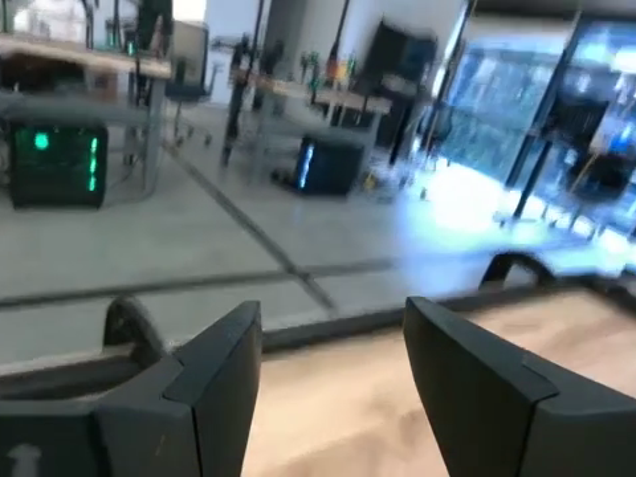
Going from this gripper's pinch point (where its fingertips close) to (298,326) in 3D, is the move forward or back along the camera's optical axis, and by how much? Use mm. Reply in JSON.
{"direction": "forward", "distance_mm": 286}

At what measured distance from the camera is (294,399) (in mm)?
334

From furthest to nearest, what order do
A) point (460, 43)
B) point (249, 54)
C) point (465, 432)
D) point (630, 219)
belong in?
point (460, 43) → point (630, 219) → point (249, 54) → point (465, 432)

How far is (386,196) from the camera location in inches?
148.93

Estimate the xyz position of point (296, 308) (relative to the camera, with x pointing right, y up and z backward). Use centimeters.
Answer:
(-9.7, -29.8, -183.9)

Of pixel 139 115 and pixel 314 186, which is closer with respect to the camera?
pixel 139 115

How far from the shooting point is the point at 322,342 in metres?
0.408

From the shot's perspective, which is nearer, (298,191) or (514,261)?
(514,261)

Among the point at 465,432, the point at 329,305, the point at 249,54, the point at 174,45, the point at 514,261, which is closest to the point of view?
the point at 465,432

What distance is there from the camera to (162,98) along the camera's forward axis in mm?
2298

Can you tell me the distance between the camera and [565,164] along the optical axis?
12.301ft

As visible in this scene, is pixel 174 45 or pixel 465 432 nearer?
pixel 465 432

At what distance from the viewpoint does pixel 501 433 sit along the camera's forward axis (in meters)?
0.066

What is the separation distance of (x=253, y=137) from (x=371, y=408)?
115.52 inches

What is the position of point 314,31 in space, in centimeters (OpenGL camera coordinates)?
(-3.7, 192.3, -398.6)

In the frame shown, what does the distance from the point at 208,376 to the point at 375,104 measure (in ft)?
11.014

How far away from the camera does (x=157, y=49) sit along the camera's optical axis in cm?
245.5

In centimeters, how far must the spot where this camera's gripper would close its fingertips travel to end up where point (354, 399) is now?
26.9

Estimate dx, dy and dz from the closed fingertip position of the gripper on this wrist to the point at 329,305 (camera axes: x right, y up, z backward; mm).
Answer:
(43, -279, -1817)

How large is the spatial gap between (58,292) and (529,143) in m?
4.218

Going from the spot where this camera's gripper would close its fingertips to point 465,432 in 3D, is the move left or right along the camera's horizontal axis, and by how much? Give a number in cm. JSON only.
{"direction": "right", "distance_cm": 2.3}

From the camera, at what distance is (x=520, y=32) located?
14.344 ft

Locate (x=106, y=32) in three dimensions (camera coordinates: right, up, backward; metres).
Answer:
(-1.161, 1.132, -2.279)

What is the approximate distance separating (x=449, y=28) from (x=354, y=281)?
3.587 meters

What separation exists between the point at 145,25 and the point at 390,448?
2737 mm

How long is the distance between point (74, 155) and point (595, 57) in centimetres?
435.6

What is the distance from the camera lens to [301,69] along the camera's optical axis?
133.49 inches
